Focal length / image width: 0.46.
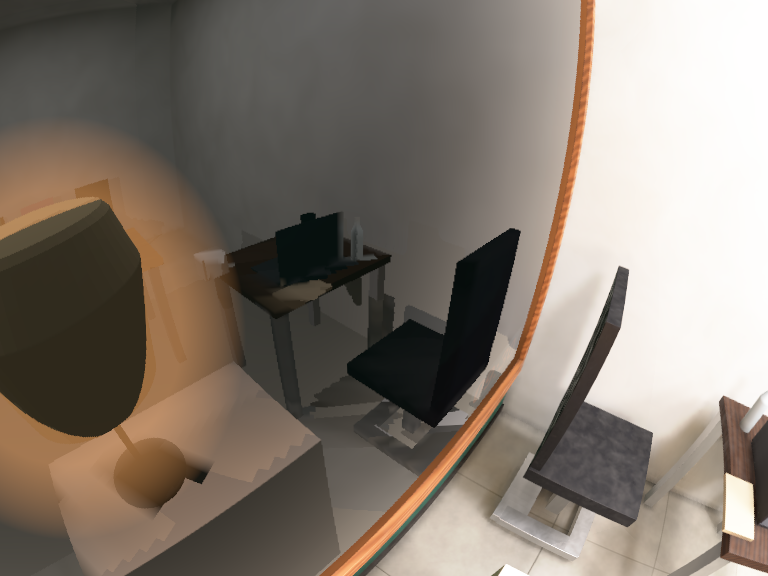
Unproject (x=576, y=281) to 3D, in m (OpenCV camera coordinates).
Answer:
(0.807, -0.027, 1.319)

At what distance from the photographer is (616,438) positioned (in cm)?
104.4

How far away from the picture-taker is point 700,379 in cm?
103.1

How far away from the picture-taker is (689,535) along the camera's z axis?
0.957 metres

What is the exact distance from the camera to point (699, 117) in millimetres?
758

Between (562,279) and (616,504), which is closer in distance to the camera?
(616,504)

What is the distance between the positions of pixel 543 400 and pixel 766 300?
3.923ft

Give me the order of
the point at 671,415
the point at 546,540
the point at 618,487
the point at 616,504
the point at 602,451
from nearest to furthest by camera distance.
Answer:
the point at 616,504 < the point at 618,487 < the point at 602,451 < the point at 546,540 < the point at 671,415

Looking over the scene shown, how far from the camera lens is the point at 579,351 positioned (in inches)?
55.44

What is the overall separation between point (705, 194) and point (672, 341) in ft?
1.996

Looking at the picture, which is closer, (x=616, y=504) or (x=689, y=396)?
(x=616, y=504)

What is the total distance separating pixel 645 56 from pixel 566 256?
87.4 centimetres

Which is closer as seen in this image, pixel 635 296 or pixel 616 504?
pixel 616 504

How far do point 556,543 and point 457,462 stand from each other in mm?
594

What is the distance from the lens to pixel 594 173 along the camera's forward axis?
1.115 metres

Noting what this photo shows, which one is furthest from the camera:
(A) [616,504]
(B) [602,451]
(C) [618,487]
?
(B) [602,451]

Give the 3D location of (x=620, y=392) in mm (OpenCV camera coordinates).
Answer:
(1095, 484, 1319)

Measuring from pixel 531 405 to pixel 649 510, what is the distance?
915 millimetres

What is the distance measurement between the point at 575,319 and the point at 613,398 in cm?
45.4

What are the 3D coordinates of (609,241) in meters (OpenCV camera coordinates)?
(0.881, -0.182, 1.168)

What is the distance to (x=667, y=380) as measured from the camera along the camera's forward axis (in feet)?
3.754

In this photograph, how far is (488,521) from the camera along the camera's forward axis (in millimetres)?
1250

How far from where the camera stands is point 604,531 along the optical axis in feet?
3.668
